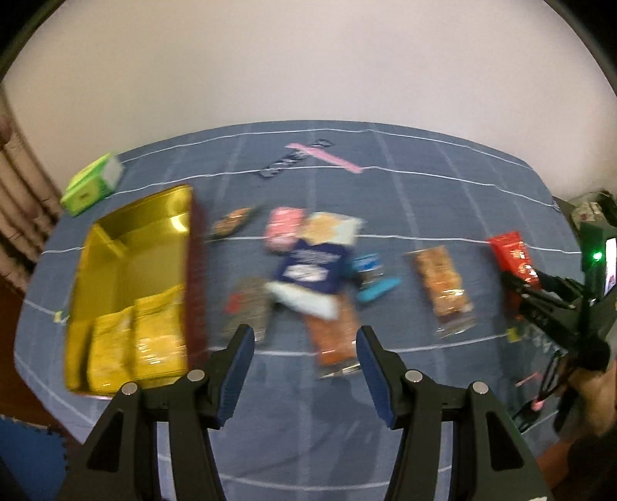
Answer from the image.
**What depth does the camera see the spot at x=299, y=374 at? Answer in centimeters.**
18.8

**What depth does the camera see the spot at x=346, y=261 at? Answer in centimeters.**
21.0

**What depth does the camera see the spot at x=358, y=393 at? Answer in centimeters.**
17.6

